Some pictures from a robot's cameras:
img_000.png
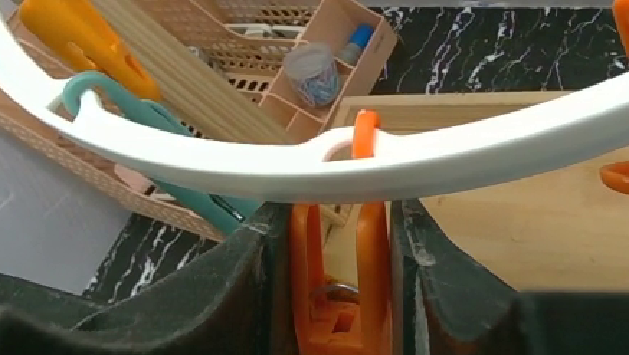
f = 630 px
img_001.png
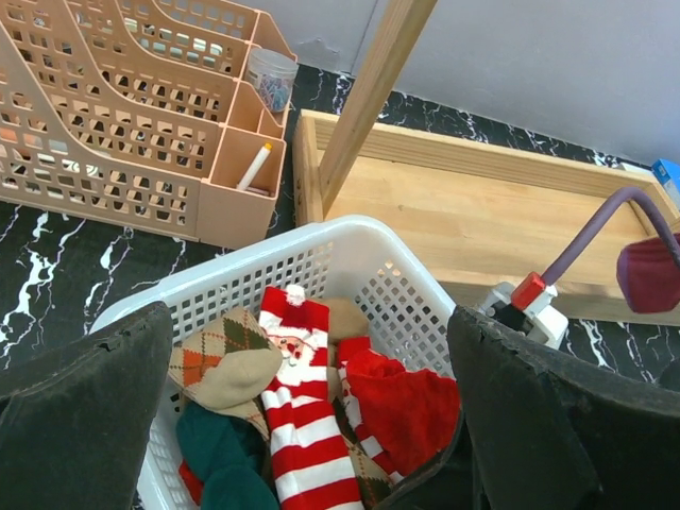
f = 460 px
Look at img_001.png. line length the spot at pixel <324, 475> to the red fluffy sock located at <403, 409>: 7.4 cm
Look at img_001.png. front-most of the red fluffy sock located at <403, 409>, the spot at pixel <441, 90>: the red fluffy sock located at <403, 409>
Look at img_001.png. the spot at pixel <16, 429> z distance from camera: 6.9 cm
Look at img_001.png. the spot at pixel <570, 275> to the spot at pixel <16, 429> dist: 64.4 cm
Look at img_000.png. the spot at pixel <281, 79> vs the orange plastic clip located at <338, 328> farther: the spot at pixel <281, 79>
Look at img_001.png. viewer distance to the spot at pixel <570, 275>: 60.9 cm
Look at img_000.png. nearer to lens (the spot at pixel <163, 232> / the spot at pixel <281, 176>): the spot at pixel <281, 176>
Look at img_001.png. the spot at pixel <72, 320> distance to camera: 38.2 cm
